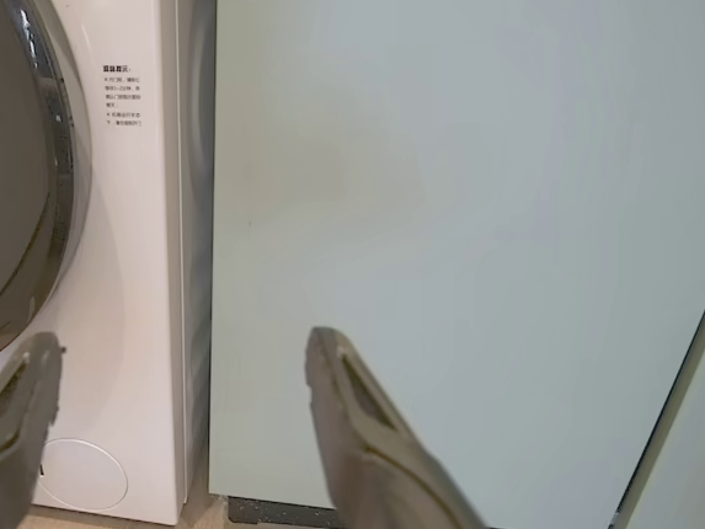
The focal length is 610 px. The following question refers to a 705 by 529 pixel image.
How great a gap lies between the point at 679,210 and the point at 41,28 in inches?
19.70

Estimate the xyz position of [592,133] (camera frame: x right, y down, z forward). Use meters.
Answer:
(0.171, -0.097, 0.503)

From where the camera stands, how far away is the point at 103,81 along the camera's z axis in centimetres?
43.2

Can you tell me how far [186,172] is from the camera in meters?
0.485

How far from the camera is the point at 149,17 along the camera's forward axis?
416 millimetres

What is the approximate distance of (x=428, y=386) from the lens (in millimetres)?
594

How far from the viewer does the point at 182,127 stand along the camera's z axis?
464 mm

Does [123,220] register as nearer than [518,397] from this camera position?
Yes

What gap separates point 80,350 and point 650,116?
0.509 meters

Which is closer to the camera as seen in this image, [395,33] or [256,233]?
[395,33]

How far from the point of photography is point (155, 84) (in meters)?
0.437

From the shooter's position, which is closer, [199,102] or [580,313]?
[199,102]

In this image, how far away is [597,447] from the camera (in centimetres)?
63.9

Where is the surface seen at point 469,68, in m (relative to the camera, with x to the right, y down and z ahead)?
(0.081, -0.142, 0.470)

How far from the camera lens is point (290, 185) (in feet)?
1.614

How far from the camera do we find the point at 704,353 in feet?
1.966

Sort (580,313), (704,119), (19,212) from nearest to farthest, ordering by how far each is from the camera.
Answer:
(19,212) < (704,119) < (580,313)

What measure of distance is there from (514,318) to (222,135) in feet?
0.963

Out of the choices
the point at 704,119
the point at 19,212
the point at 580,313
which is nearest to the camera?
the point at 19,212

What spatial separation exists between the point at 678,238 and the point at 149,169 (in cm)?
42.0

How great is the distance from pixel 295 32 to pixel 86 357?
0.357 meters

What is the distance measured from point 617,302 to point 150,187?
1.303ft

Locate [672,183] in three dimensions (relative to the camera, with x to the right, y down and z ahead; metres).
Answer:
(0.233, -0.061, 0.527)
